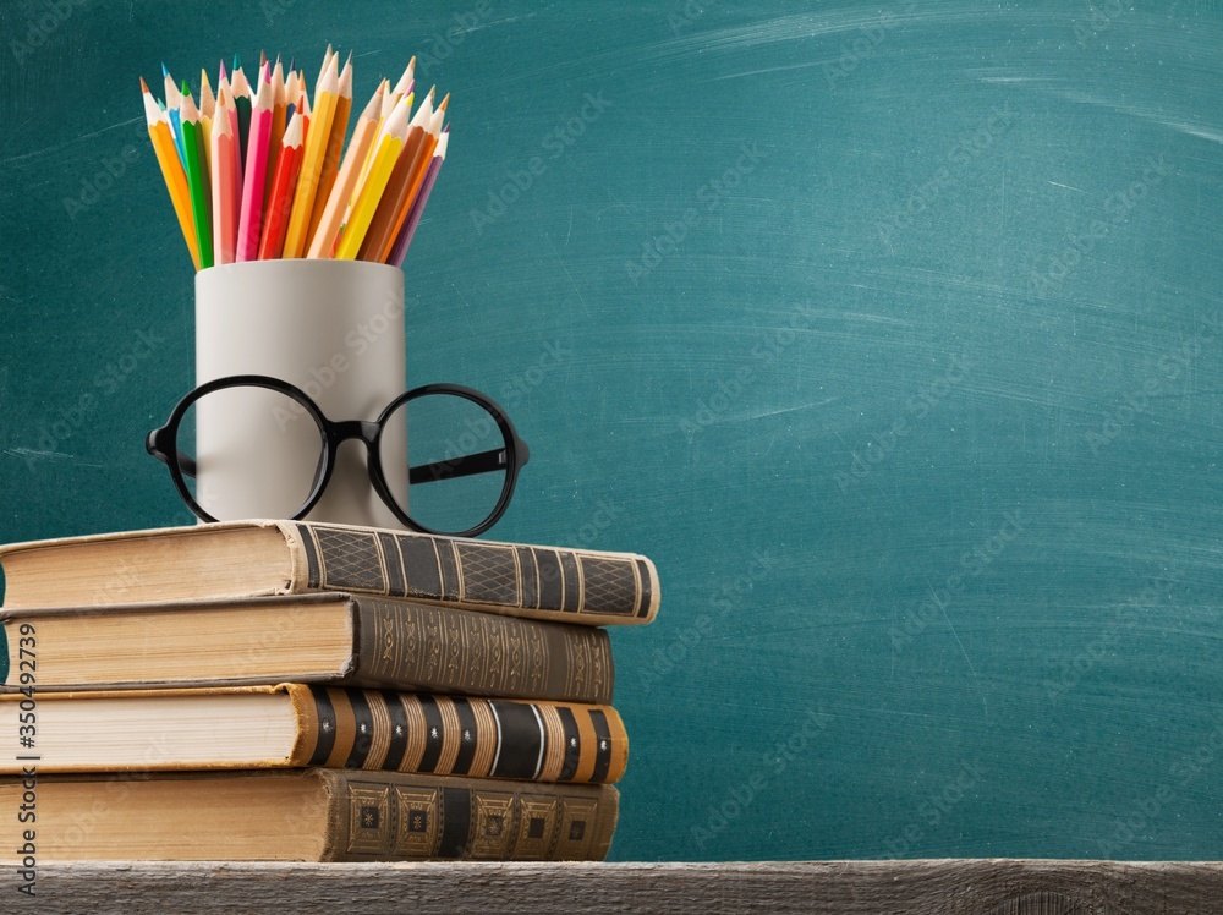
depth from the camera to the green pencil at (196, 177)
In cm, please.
The green pencil at (196, 177) sits about 92.6 cm away.
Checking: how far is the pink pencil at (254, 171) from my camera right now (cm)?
91.1 cm, roughly.
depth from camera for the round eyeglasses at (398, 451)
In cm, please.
Its depth is about 90.2 cm.
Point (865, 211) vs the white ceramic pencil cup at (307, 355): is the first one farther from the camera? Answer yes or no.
yes
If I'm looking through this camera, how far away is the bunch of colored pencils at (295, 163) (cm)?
Somewhere near 91.6 cm.
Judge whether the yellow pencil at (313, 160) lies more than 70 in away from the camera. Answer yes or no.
no
